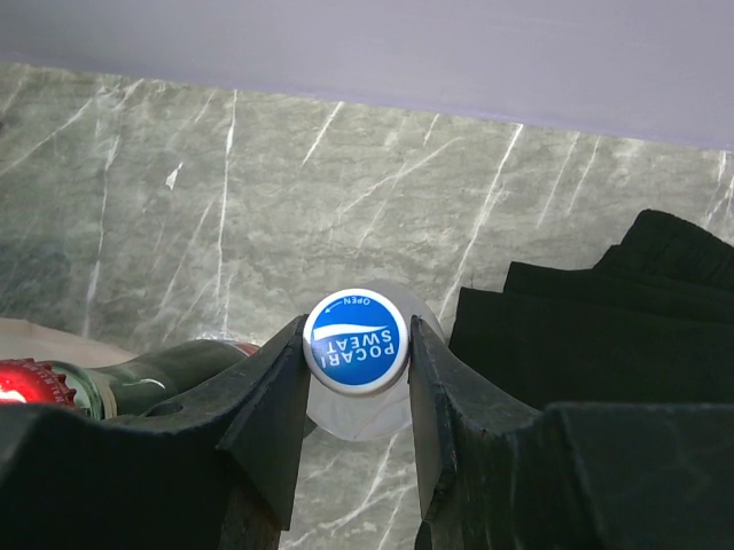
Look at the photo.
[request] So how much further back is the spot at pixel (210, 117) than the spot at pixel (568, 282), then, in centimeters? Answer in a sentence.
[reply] It's 7.5 cm deeper.
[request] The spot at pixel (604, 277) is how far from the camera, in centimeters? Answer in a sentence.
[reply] Its depth is about 29.8 cm.
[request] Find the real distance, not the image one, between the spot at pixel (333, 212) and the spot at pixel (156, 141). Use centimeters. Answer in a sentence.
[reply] The distance is about 16.4 cm.
